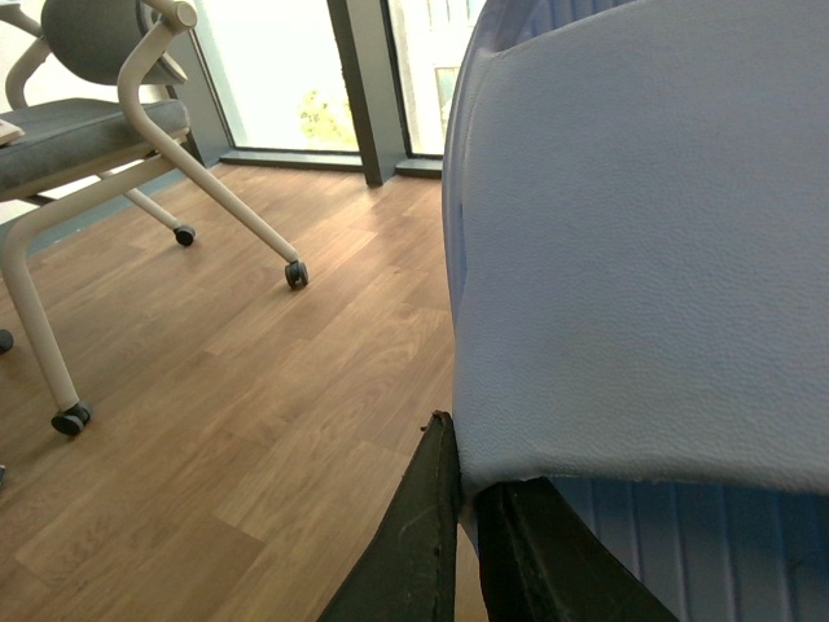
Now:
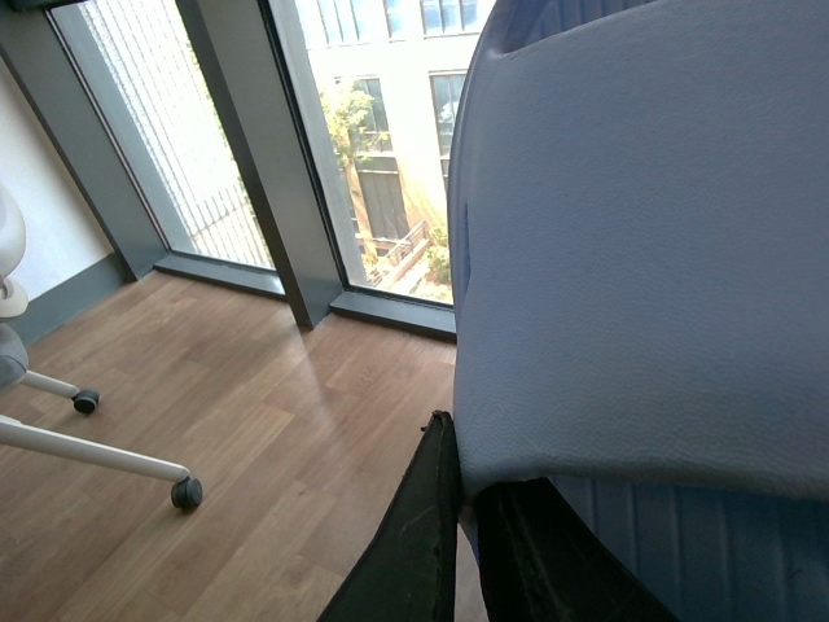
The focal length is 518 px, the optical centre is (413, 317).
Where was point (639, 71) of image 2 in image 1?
moved
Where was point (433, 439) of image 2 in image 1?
on the gripper
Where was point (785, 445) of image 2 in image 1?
on the gripper
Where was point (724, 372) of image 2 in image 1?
on the gripper
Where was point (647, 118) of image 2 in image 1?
moved
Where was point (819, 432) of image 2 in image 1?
on the gripper
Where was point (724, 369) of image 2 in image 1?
on the gripper
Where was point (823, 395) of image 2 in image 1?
on the gripper
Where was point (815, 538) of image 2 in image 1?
on the gripper
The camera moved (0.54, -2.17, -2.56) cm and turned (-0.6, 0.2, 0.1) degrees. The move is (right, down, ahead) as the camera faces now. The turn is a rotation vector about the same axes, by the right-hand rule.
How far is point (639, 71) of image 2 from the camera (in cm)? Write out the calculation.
Same point in image 1: it moved, so can't triangulate
Depth: about 7.5 cm
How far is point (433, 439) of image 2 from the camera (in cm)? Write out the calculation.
Same point in image 1: it moves with the camera, so can't triangulate
Depth: about 7.9 cm
